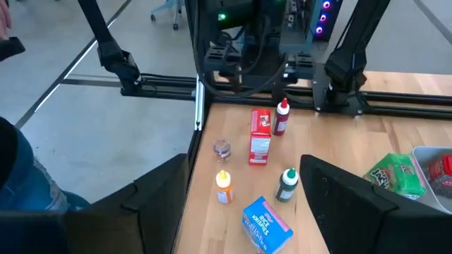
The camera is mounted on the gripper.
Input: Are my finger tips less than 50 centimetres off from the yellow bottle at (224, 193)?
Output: Yes.
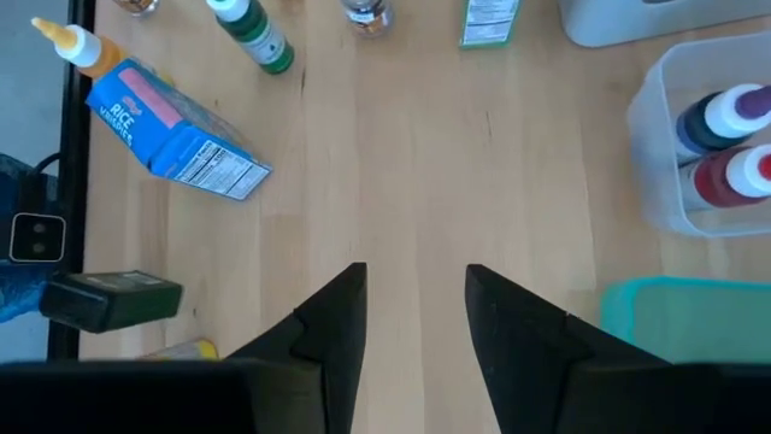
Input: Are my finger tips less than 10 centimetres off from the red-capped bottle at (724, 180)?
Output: No.
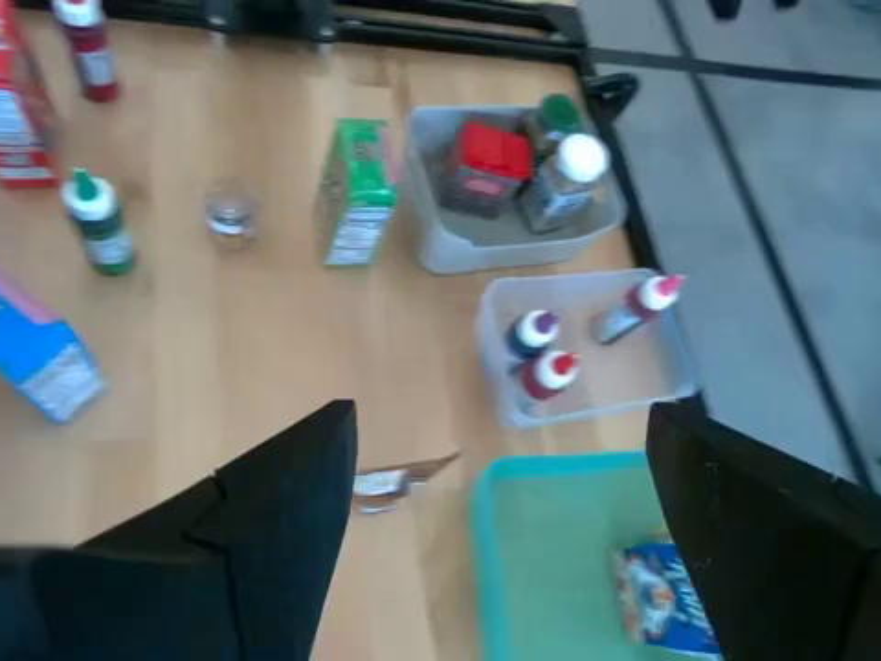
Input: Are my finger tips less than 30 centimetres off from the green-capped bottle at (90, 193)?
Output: No.
